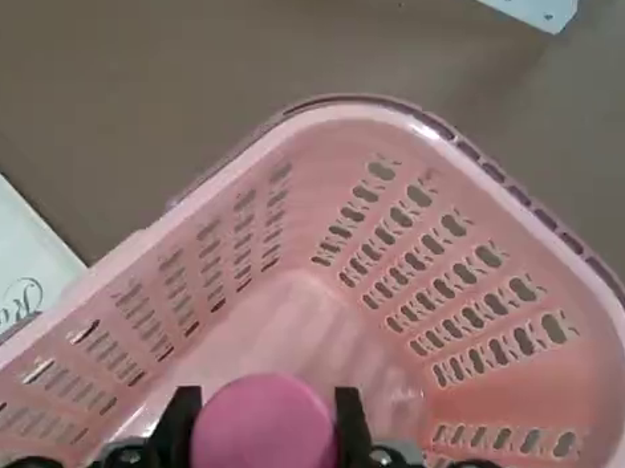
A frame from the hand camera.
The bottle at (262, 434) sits 13 cm from the camera.
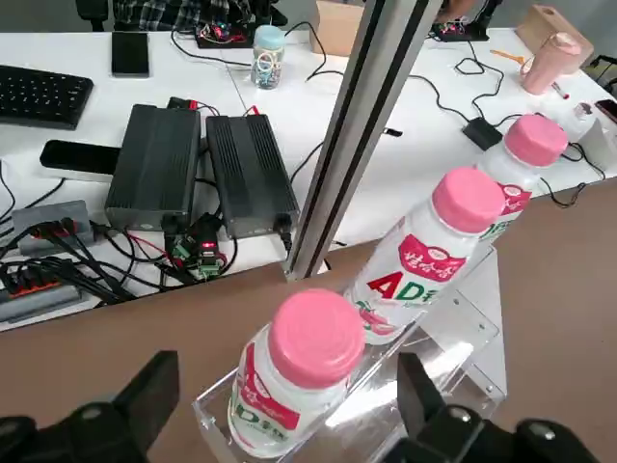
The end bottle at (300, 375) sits 15 cm from the camera.
